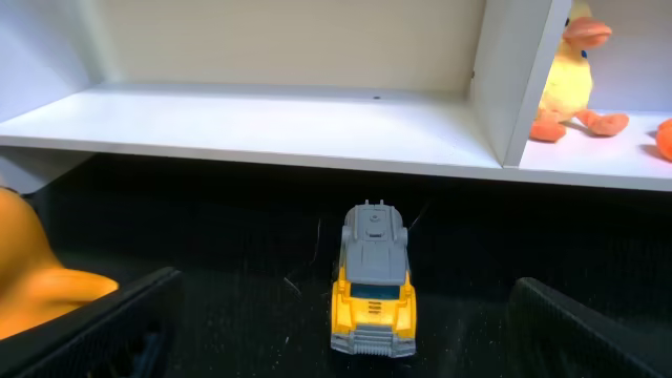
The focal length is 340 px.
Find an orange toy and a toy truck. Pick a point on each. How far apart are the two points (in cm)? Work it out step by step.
Orange toy: pixel (45, 289), depth ≈ 20.0 cm
Toy truck: pixel (372, 290), depth ≈ 22.0 cm
Difference across the image ≈ 19.6 cm
Depth difference = 22.0 - 20.0 = 2.0 cm
Total distance = √(difference across the image² + depth difference²) = √(19.6² + 2.0²) = 19.7 cm
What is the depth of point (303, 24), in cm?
42.4
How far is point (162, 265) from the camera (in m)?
0.320
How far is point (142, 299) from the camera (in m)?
0.079
